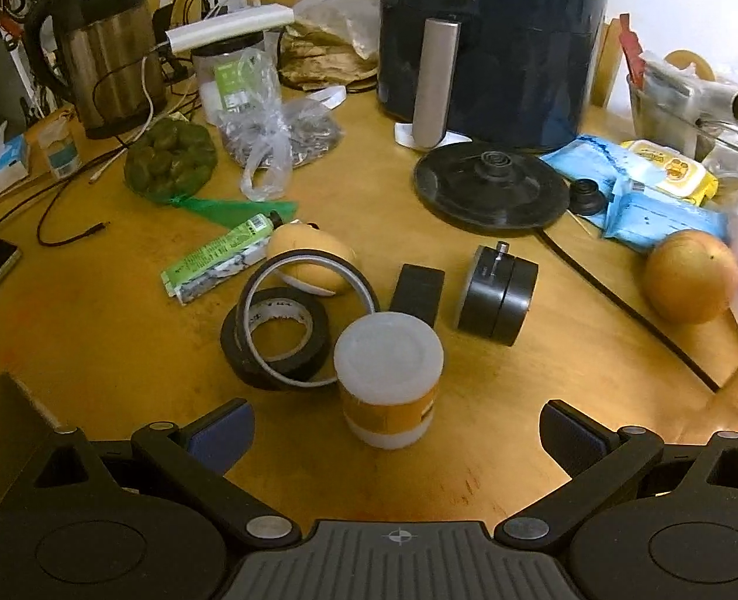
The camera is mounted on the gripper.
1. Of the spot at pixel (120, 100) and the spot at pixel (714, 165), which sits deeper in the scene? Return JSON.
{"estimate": "spot at pixel (120, 100)"}
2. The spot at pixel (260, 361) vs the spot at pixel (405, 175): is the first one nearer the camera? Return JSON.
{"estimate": true}
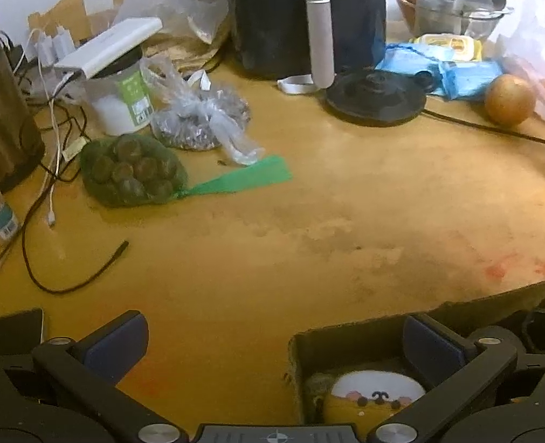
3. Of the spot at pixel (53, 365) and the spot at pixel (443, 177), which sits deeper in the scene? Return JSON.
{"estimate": "spot at pixel (443, 177)"}
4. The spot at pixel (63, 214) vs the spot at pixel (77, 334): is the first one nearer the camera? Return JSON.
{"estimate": false}
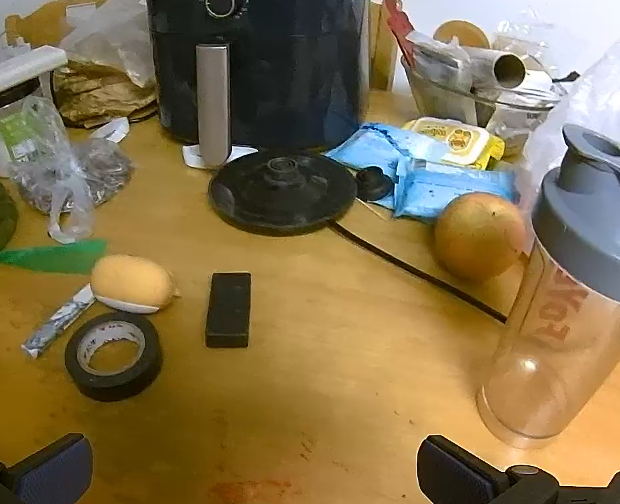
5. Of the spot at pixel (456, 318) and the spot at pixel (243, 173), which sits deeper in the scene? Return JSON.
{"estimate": "spot at pixel (243, 173)"}
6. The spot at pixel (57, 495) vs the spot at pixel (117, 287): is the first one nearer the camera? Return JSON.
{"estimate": true}
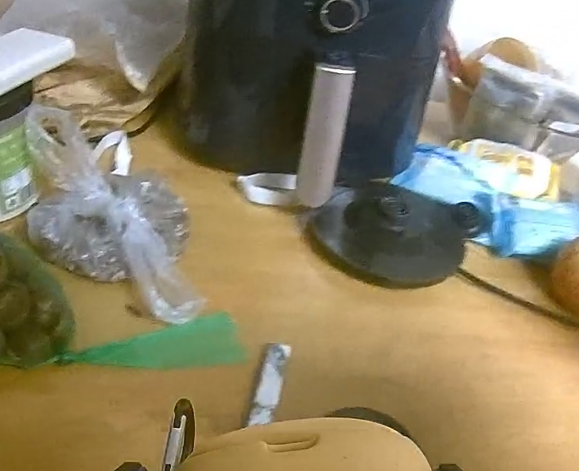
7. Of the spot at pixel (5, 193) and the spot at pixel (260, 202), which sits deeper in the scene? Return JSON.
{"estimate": "spot at pixel (260, 202)"}
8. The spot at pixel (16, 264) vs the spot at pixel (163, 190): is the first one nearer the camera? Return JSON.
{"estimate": true}
